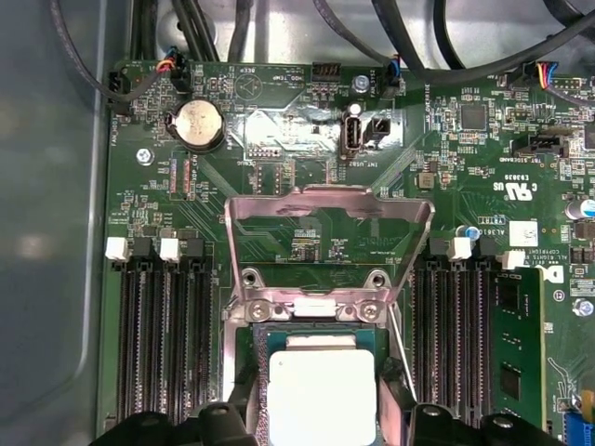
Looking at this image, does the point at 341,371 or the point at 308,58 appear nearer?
the point at 341,371

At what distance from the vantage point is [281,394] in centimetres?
14.2

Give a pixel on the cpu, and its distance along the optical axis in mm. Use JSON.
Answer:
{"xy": [322, 392], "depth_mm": 140}

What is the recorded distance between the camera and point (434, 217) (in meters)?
0.17

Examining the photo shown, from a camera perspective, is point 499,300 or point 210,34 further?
point 210,34

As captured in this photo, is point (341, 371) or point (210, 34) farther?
point (210, 34)

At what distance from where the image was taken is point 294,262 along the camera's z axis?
161 mm

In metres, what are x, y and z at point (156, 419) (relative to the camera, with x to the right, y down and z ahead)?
(-0.037, 0.050, 0.096)

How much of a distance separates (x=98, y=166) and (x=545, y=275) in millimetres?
203

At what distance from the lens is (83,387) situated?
5.77 inches

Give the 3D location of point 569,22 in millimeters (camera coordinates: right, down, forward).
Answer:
(120, -90, 161)

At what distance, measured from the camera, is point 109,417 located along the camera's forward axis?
0.501ft

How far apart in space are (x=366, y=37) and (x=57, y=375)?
19.8 centimetres

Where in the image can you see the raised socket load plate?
[316,199]

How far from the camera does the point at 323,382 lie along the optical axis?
0.461ft

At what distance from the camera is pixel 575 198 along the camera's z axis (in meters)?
0.17

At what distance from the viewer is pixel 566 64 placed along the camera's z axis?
0.18 metres

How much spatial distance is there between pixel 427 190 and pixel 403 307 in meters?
0.05

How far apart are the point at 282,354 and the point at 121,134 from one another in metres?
0.12
